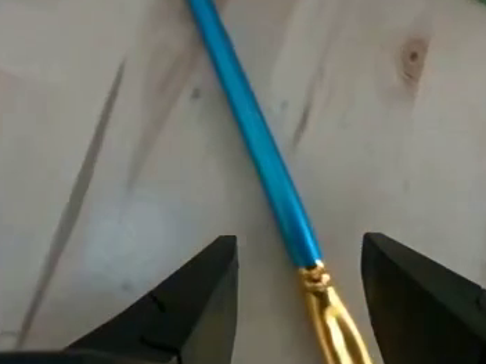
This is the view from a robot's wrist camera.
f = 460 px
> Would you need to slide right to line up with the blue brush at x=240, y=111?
no
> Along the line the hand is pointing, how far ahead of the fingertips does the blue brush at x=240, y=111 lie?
about 0.034 m
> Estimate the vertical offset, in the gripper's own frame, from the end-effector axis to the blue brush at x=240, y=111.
0.030 m up
